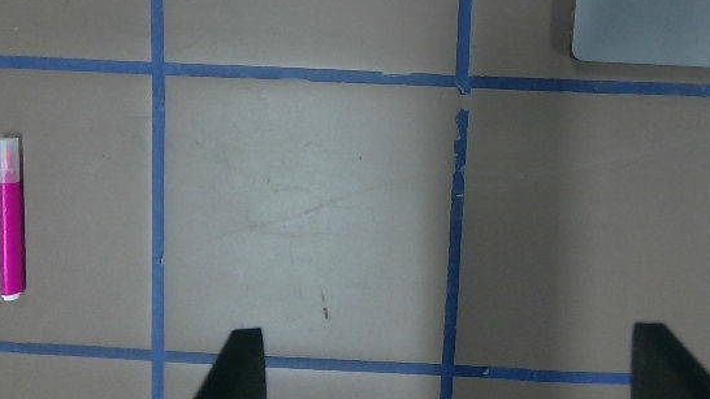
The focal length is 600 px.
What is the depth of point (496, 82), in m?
0.47
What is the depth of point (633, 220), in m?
0.48
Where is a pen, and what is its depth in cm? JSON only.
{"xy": [11, 217], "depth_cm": 48.2}
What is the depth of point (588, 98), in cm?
47.1
